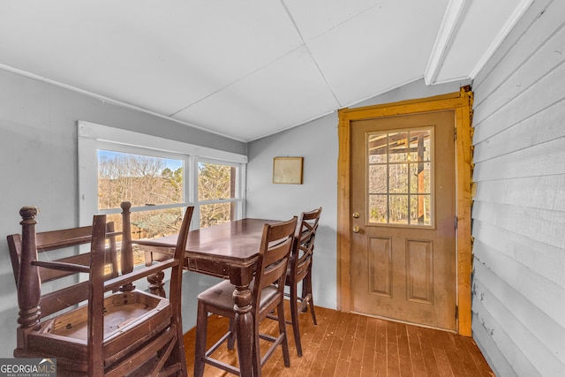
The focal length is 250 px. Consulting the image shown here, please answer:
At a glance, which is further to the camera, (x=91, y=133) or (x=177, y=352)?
(x=91, y=133)

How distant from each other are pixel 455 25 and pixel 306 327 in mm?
2467

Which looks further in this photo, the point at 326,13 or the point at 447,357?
the point at 447,357

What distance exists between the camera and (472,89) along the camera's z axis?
2102 millimetres

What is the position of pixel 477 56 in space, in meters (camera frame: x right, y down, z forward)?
(1.40, -0.95, 1.79)

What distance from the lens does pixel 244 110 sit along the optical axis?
2193mm

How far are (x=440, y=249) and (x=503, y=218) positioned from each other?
760 mm

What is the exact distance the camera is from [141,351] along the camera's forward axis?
98cm

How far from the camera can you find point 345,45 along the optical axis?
1.57m

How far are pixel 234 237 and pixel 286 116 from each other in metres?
1.31

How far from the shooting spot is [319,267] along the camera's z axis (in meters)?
2.64

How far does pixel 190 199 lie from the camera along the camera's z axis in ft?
7.57

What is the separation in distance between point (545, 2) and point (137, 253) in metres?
2.82

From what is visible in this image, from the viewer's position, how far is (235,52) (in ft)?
4.66

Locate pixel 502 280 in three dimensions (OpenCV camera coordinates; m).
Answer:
(1.37, 0.57, 1.55)

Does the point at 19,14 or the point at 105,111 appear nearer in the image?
the point at 19,14

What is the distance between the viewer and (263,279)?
4.44ft

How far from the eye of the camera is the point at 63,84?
1.37 metres

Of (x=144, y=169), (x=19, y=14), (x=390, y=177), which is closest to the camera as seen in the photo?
(x=19, y=14)

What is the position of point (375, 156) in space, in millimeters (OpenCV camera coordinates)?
(917, -313, 2451)

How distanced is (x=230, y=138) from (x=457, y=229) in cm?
237

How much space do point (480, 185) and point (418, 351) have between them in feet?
4.48

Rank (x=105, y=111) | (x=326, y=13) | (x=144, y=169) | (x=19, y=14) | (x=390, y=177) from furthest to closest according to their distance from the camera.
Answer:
(x=390, y=177) → (x=144, y=169) → (x=105, y=111) → (x=326, y=13) → (x=19, y=14)
